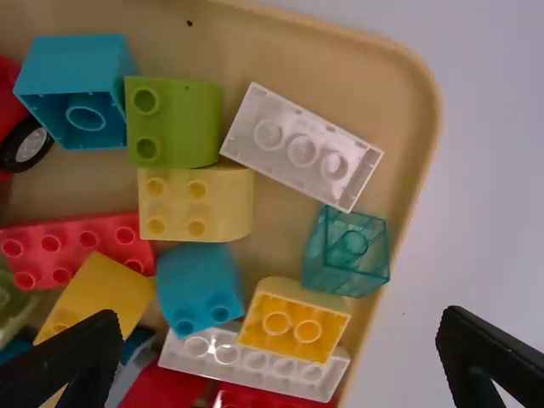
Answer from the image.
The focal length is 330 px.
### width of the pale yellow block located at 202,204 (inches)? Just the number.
1.2

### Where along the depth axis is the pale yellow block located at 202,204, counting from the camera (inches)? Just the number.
5.4

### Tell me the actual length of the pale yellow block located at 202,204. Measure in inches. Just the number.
1.9

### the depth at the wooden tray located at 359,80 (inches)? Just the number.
5.8

